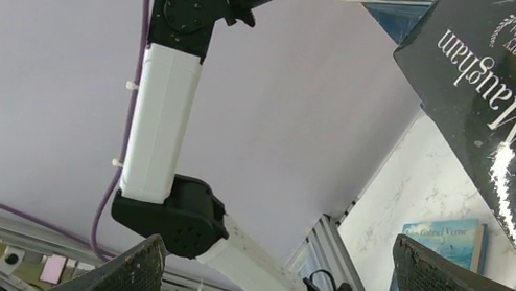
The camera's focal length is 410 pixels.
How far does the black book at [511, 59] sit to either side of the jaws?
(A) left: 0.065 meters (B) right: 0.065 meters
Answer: B
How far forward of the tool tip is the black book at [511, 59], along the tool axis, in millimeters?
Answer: 18 millimeters
